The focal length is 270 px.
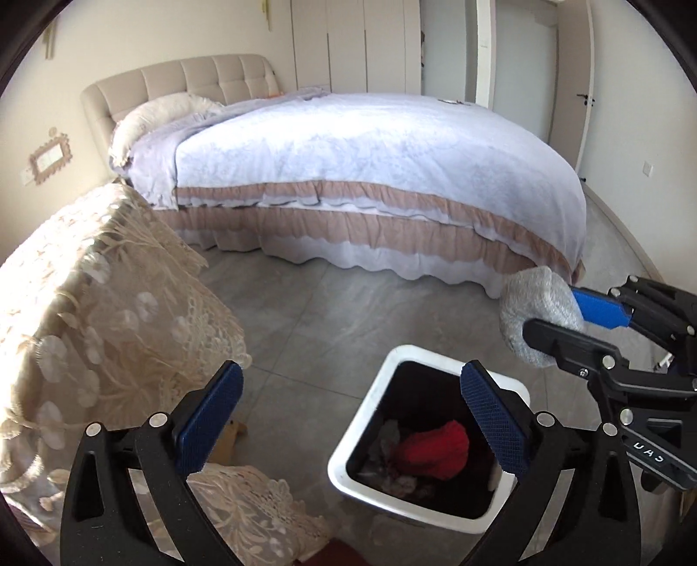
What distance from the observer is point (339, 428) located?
53.1 centimetres

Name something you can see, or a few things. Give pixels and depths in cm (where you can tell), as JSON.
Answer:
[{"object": "red fuzzy knitted cloth", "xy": [436, 451]}, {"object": "black liner", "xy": [368, 429], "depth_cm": 28.8}, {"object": "grey tiled floor", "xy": [331, 305], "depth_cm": 79.4}, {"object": "cream lace tablecloth", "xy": [87, 305]}, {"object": "beige tufted headboard", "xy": [192, 79]}]

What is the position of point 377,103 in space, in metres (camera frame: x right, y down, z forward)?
(0.114, -0.786, 0.917)

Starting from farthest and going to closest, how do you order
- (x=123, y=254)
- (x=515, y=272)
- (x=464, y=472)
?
(x=515, y=272) → (x=464, y=472) → (x=123, y=254)

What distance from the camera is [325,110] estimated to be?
76.8cm

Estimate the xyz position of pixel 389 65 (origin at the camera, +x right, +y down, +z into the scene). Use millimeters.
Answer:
(442, -2503, 2151)

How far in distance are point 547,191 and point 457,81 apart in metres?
3.694

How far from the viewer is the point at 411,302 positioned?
78.4 cm

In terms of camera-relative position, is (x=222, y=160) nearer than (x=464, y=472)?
No

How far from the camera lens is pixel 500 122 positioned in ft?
2.499

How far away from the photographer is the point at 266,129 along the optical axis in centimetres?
65.2

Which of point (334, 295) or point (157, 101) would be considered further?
point (157, 101)

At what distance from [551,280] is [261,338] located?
0.718 m

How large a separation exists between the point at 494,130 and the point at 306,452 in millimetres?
954

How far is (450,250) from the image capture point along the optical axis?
709 mm

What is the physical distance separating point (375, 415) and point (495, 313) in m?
0.605

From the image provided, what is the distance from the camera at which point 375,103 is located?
94.8 centimetres

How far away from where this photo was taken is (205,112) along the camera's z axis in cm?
113.5
